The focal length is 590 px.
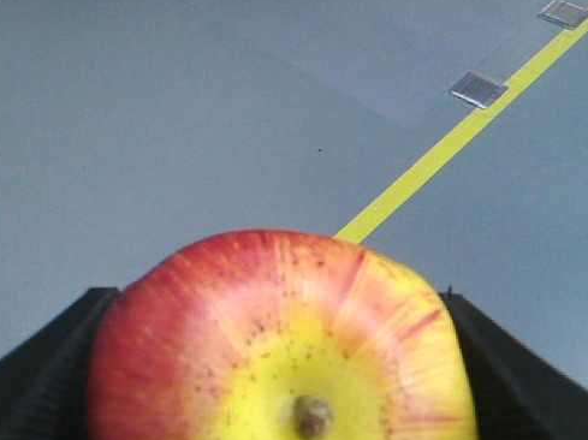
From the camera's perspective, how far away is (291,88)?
5.482 feet

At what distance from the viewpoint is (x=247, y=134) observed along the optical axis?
5.172ft

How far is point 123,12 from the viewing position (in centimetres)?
195.0

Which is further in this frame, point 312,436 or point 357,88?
point 357,88

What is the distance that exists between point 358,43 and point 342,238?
71.2 cm

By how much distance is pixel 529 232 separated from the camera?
4.380 feet

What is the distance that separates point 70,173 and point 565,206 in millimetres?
1207

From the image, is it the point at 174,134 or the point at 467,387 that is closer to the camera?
the point at 467,387

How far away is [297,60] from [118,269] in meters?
0.815

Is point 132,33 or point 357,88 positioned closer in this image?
point 357,88

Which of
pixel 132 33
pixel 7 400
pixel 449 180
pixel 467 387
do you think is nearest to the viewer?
pixel 7 400

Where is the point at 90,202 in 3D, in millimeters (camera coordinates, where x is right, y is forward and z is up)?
(-504, 1469, 44)

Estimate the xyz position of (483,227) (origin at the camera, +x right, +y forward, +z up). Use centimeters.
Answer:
(42.5, 135.1, -1.6)

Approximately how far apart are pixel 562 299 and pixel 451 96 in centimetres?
63.1

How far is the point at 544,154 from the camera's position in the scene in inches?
57.68

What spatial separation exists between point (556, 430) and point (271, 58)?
175.8 cm

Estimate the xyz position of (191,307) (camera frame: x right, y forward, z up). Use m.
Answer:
(-0.017, 0.098, -0.014)

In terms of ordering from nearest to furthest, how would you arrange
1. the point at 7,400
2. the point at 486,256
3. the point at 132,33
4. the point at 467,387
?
the point at 7,400 < the point at 467,387 < the point at 486,256 < the point at 132,33

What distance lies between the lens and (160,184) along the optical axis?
1489 mm

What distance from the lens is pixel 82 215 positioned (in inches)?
56.88

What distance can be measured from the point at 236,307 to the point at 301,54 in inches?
68.42

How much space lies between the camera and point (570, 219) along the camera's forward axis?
135.0cm

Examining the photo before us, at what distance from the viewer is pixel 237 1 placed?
1.945 metres
